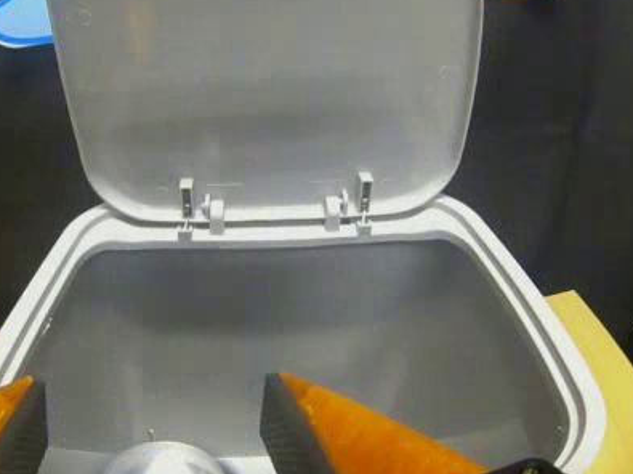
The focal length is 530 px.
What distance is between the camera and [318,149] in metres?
0.224

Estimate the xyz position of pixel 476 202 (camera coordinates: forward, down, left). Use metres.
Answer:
(0.560, -0.038, -0.184)

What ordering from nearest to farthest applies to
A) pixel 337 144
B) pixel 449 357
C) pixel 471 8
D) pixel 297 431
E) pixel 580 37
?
1. pixel 297 431
2. pixel 471 8
3. pixel 337 144
4. pixel 449 357
5. pixel 580 37

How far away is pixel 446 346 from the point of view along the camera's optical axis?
0.259m

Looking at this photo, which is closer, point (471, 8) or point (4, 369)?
point (4, 369)

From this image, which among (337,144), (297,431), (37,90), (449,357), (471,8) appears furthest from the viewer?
(37,90)

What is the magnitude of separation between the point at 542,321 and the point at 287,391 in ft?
0.330

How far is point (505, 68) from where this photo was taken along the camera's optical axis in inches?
19.15

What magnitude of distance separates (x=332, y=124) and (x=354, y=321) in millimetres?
126

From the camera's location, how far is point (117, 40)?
17.3 centimetres

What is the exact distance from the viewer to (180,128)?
205 mm

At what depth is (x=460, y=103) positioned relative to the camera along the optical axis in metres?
0.221

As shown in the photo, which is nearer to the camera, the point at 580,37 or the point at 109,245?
the point at 109,245

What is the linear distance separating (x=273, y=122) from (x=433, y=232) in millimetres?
98

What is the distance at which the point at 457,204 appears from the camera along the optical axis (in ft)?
0.821

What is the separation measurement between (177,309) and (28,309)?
99mm

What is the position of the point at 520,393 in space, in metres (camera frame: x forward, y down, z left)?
(0.184, 0.071, -0.085)

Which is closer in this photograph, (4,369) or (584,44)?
(4,369)

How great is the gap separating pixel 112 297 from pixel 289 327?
0.097 meters

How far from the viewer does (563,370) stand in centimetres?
15.9

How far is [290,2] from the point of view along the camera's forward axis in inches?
6.97

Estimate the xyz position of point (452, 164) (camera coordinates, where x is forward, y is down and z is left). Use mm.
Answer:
(242, -37, -68)

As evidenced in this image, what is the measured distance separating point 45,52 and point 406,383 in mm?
384
